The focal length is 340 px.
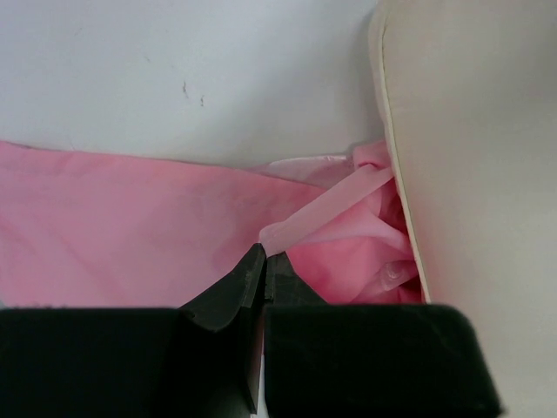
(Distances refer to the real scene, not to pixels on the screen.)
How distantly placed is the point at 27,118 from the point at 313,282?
31.2cm

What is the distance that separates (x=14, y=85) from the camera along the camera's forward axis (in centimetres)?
31.3

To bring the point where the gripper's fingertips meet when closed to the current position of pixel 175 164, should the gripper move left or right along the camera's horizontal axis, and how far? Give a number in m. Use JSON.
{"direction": "left", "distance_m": 0.086}

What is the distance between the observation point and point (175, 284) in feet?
1.069

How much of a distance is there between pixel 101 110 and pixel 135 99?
0.038 m

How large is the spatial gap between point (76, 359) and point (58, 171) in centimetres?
35.2

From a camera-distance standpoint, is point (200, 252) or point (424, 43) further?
point (200, 252)

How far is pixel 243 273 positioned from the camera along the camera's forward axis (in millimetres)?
105

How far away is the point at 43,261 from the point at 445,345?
1.327ft

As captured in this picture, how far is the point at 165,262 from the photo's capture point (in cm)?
32.4

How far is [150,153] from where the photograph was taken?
30.5cm

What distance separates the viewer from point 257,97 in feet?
0.864

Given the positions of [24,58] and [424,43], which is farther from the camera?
[24,58]

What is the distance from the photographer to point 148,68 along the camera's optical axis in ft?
0.904

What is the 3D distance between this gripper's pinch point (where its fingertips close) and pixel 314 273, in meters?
0.115

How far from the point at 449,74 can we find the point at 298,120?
10.7 cm

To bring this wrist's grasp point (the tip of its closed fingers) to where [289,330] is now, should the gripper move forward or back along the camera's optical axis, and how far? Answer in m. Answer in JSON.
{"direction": "back", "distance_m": 0.118}

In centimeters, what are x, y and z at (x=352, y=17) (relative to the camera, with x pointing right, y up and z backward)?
(4.9, 13.2, -22.8)

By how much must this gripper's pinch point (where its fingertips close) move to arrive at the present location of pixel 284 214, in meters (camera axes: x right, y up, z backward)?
(0.009, 0.016, -0.138)

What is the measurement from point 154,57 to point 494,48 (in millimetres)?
240

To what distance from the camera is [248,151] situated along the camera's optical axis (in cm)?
28.1

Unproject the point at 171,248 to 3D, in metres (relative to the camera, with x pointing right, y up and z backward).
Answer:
(-0.103, -0.033, -0.320)

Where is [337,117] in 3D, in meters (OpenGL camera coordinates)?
(0.042, 0.072, -0.254)

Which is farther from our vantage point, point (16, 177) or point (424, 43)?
point (16, 177)

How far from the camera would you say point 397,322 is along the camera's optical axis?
32mm
